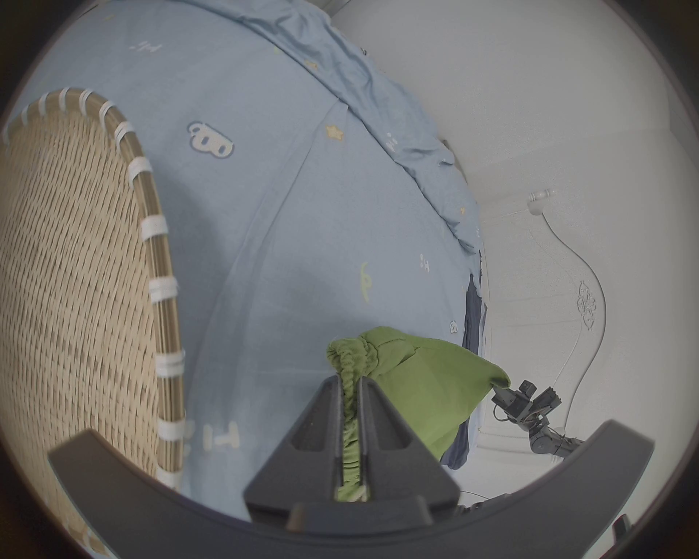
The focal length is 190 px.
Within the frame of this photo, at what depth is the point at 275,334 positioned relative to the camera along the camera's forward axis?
155 mm

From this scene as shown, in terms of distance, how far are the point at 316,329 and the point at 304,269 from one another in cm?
6.2

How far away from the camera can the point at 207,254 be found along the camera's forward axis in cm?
12.5

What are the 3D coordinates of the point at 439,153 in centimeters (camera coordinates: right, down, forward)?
(27.0, -37.9, 47.0)

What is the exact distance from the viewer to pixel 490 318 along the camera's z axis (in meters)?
0.836

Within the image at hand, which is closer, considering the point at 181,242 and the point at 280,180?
the point at 181,242

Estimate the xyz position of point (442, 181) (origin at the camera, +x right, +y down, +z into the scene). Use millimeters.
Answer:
(274, -291, 484)

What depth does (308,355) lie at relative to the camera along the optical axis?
0.174m

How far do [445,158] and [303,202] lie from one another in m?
0.561

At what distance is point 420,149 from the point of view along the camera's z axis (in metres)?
0.404

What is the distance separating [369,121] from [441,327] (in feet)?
1.587

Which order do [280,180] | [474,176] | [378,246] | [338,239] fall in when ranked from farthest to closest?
1. [474,176]
2. [378,246]
3. [338,239]
4. [280,180]

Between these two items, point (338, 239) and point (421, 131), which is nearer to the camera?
point (338, 239)

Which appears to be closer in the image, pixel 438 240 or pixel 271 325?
pixel 271 325

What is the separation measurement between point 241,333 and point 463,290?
0.689 meters

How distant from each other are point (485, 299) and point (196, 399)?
3.827ft

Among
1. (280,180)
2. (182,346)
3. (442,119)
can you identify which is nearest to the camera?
(182,346)

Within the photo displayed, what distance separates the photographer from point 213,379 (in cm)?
11.1

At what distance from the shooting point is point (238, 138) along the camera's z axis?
14.7 cm

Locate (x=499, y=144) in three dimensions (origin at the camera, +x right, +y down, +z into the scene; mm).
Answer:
(1139, -1029, 1001)

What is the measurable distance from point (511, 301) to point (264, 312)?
1.104 meters

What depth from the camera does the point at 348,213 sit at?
0.246 metres

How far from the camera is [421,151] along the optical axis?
1.341 ft
